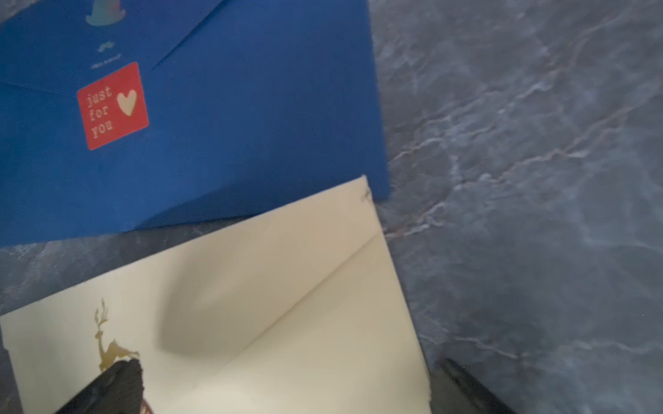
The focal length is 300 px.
How far does the point at (231, 407) lie from the point of view of this shot?
A) 3.1 inches
B) 4.7 inches
-> B)
Give me the depth of the point at (290, 125).
A) 16.3 inches
B) 8.3 inches
C) 32.0 inches
D) 4.2 inches
-> D)
Find the depth of the point at (577, 404).
A) 0.9 inches
B) 3.9 inches
C) 1.9 inches
D) 8.0 inches
-> B)
how far apart the point at (625, 368) and the point at (577, 404)
[inches]
-> 0.6 inches
what depth is the point at (26, 251) at
A) 2.7 inches
B) 3.9 inches
C) 5.5 inches
-> C)
Range to the point at (531, 267)?
A) 6.3 inches
B) 10.4 inches
C) 3.9 inches
-> C)
distance from camera to the point at (625, 368)?
A) 3.8 inches
B) 6.2 inches
-> A)
